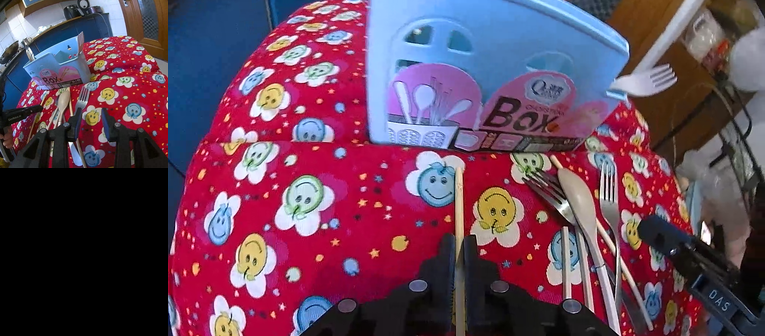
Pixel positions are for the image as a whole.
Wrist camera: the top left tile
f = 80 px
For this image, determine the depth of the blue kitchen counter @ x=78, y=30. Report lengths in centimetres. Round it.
~77cm.
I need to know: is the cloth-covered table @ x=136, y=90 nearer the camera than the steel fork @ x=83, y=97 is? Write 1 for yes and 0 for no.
1
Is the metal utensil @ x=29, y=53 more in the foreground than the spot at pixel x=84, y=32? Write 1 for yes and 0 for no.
1
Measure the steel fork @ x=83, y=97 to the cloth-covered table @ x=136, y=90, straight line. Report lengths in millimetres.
~109mm.
